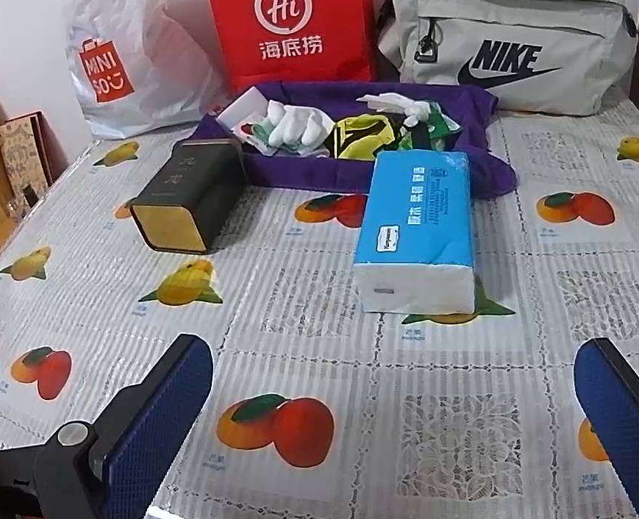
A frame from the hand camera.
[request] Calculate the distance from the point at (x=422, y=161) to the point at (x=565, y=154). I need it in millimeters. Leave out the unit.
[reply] 214
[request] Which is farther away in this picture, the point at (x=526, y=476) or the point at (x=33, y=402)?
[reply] point at (x=33, y=402)
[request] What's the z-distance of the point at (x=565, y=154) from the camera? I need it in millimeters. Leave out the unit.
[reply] 472
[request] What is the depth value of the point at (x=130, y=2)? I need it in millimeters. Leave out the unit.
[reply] 524
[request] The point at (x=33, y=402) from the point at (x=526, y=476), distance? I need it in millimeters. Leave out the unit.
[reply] 402
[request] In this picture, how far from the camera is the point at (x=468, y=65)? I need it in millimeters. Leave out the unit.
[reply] 539
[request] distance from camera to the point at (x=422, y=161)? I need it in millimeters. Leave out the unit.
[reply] 398
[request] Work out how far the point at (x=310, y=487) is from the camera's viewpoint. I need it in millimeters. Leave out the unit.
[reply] 265
